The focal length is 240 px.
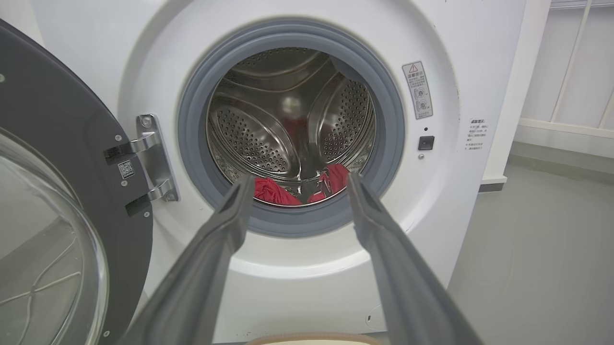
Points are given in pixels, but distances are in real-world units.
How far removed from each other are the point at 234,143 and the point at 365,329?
2.032ft

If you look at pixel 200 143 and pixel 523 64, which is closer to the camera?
pixel 200 143

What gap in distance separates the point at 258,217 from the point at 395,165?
0.249 metres

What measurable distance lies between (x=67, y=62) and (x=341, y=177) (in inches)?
19.90

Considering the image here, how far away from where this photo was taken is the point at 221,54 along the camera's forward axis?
0.304 meters

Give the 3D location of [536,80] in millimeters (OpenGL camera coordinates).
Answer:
(1360, 504, -1322)

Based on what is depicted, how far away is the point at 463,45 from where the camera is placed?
0.295m

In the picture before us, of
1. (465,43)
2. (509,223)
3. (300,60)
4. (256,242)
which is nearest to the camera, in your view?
(465,43)

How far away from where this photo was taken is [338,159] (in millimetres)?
792

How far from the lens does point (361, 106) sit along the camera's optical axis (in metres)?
0.744

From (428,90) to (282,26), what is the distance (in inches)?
8.62

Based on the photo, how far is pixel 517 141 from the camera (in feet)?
4.963

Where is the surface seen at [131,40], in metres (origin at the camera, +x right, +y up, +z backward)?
(-0.211, 0.153, -0.279)

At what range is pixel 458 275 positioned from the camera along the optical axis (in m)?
0.693

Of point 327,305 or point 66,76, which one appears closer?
point 66,76

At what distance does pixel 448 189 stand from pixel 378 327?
1.218ft

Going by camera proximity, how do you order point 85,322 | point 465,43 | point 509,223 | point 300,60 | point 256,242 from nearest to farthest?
point 85,322 → point 465,43 → point 256,242 → point 300,60 → point 509,223

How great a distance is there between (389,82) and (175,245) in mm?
430

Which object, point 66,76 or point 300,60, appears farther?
point 300,60

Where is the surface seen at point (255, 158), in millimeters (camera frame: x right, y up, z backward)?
(-163, 24, -785)

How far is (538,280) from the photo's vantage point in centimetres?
65.2

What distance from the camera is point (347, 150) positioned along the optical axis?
791 mm

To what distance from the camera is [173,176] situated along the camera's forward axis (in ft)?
1.225
